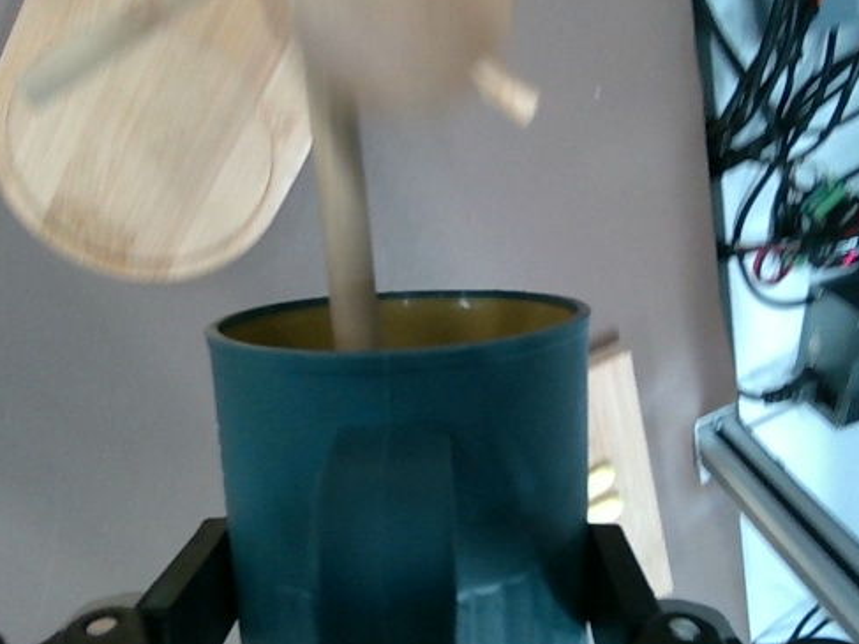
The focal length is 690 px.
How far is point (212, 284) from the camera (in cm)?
38.8
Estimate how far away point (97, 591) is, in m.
0.476
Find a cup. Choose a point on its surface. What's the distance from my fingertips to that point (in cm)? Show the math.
Where the fingertips would meet: pixel (412, 569), depth ≈ 16.4 cm
Cup: pixel (404, 475), depth ≈ 9.8 cm
Forward = object depth − fingertip depth = 9.8 − 16.4 = -6.6 cm
Right of the fingertips ≈ 0.3 cm
Down from the fingertips ≈ -3.9 cm
Straight-line distance = √(forward² + right² + down²) = √((-6.6)² + 0.3² + (-3.9)²) = 7.7 cm
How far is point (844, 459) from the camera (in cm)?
70.5
